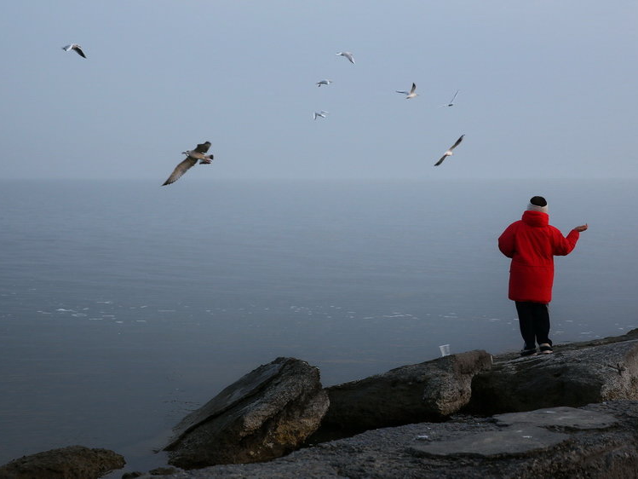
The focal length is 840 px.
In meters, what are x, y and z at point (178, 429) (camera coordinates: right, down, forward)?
(-1.82, 2.45, 10.91)

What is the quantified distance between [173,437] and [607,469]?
19.3 ft

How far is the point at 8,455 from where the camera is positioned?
10.5m

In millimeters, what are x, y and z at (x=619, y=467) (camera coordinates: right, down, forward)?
(2354, 1785, 6461)

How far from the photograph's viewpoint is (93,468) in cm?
906

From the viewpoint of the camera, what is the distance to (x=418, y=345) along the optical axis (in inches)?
662

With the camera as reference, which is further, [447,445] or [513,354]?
[513,354]

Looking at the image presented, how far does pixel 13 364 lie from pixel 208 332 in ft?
14.2

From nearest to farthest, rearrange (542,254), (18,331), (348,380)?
(542,254)
(348,380)
(18,331)

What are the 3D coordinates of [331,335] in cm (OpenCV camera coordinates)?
(28, 205, 1791)

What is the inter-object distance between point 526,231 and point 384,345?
693cm

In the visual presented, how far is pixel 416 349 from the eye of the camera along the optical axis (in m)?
16.5

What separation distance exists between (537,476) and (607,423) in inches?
49.4

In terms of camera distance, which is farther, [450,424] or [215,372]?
[215,372]

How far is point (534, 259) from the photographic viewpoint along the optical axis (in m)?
10.3

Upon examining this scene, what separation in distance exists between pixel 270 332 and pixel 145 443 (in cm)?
784

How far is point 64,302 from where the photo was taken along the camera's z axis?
2237cm

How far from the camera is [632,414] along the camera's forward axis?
287 inches

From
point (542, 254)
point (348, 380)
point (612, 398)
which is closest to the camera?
point (612, 398)

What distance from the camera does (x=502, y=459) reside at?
627 centimetres

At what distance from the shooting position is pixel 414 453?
6646 millimetres

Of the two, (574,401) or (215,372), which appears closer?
(574,401)

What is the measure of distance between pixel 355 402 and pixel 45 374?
718 centimetres
